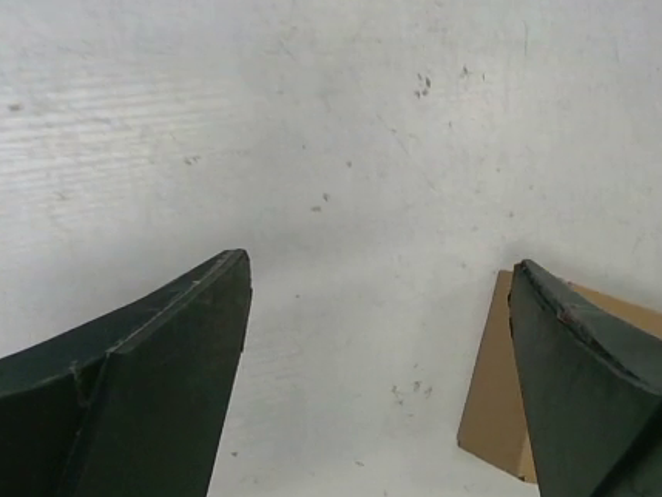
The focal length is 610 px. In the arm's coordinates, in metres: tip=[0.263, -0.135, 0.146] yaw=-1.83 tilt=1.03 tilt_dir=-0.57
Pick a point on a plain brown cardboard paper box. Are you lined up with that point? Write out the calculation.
Plain brown cardboard paper box: at (491, 428)
Spot straight below the gripper: (255, 257)
Offset right in the picture ≈ 0.112 m
Offset up in the picture ≈ -0.082 m
Picture right, in the arm's axes = (cos(yaw), sin(yaw)) = (cos(-1.83), sin(-1.83)) = (-0.256, -0.967)
Picture up, in the arm's axes = (-sin(yaw), cos(yaw)) = (0.967, -0.256)
Move = offset right * picture right + offset up * picture up = 0.112 * (-0.256, -0.967) + (-0.082) * (0.967, -0.256) = (-0.108, -0.087) m
New position = tip + move = (0.263, -0.135) + (-0.108, -0.087) = (0.155, -0.222) m
Distance to move = sqrt((-0.108)^2 + (-0.087)^2) = 0.139 m
Lined up (within 0.02 m)? 0.139 >= 0.02, so no
